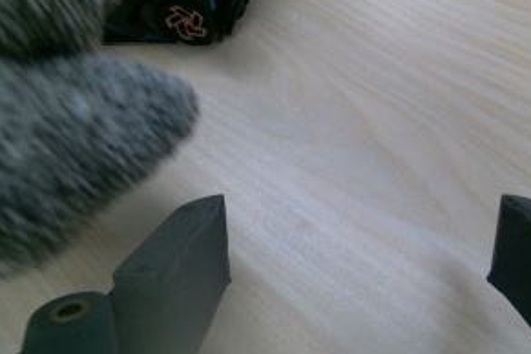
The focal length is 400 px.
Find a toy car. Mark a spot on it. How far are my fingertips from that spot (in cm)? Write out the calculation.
Where the fingertips would meet: at (357, 218), depth ≈ 11.2 cm
Toy car: at (177, 8), depth ≈ 15.4 cm
Forward = object depth - fingertip depth = 15.4 - 11.2 = 4.2 cm
Right of the fingertips ≈ -6.7 cm
Down from the fingertips ≈ -7.9 cm
Distance = sqrt(forward^2 + right^2 + down^2) = sqrt(4.2^2 + (-6.7)^2 + (-7.9)^2) = 11.2 cm
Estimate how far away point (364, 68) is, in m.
0.161
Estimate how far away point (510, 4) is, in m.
0.175
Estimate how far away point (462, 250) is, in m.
0.124
